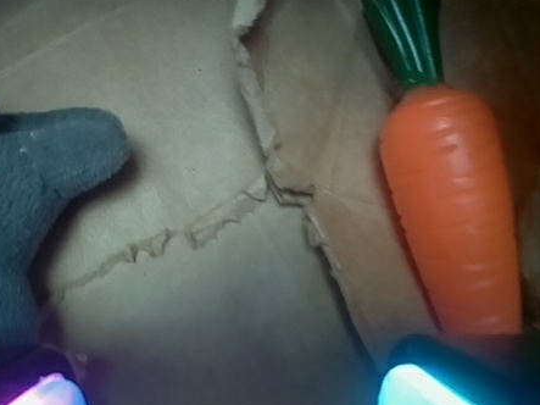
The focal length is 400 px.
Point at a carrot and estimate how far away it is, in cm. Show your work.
Pixel: (440, 146)
Edges: (384, 168), (498, 142)
Size in pixels = √((498 − 384)² + (168 − 142)²) = 117 px
Physical size ≈ 2.8 cm
Depth = focal length × physical size ÷ size in pixels = 400 × 2.8 ÷ 117 = 9.6 cm
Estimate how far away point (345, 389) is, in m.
0.110
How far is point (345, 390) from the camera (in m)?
0.110
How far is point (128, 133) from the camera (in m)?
0.107
